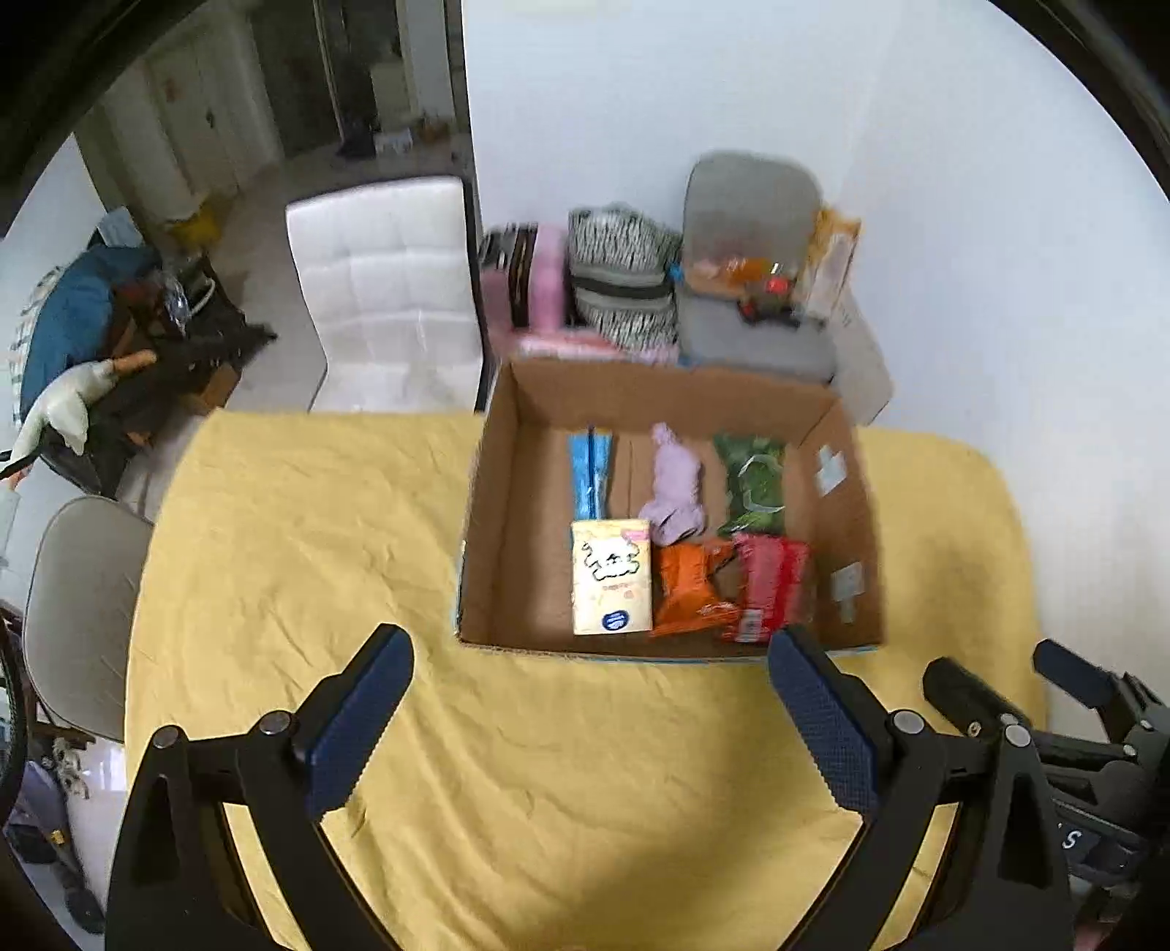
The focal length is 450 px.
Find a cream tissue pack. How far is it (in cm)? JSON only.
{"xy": [610, 579], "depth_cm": 34.2}
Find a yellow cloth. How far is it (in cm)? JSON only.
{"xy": [307, 527], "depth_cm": 40.6}
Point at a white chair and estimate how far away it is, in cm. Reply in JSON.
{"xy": [387, 286], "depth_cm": 72.9}
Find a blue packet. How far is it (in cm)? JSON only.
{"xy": [590, 476], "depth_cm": 41.7}
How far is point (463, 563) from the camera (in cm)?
29.5
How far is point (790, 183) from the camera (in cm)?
83.0
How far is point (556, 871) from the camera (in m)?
0.285
